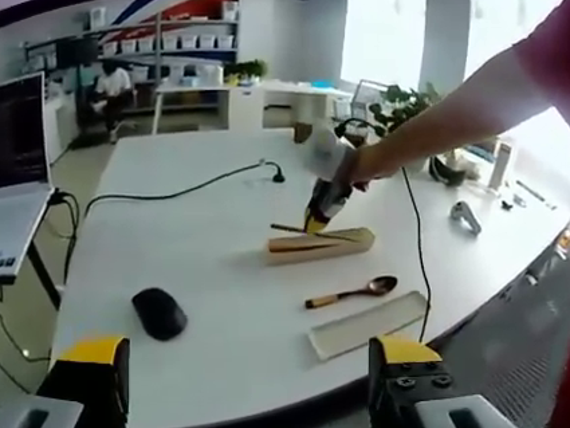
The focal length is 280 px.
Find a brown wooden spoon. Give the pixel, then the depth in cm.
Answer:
(352,291), 48.0 cm

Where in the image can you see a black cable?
(169,197)

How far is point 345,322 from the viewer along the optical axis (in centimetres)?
42.4

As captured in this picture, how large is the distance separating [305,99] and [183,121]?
6.443 ft

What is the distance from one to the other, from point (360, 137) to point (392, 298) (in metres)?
0.790

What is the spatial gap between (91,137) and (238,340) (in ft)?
15.442

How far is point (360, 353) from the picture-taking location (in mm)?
375

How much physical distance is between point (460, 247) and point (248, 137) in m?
0.945

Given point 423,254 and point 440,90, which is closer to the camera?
point 423,254

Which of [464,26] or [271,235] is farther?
[464,26]

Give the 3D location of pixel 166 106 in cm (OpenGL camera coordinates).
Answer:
(-211.8, 195.9, -458.6)

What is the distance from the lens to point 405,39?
2.914 metres

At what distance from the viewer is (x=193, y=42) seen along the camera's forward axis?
4403mm

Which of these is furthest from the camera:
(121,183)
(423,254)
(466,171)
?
(466,171)

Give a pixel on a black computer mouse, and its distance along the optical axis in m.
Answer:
(161, 311), 0.364 m

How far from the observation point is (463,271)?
1.827 feet

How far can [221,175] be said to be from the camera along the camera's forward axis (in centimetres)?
85.0

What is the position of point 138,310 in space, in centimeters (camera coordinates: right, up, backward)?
(-21.5, -14.5, -36.5)

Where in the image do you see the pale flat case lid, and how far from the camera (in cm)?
[368,324], 42.3 cm

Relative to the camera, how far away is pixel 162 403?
0.272 meters

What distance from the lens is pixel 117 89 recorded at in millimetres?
3363
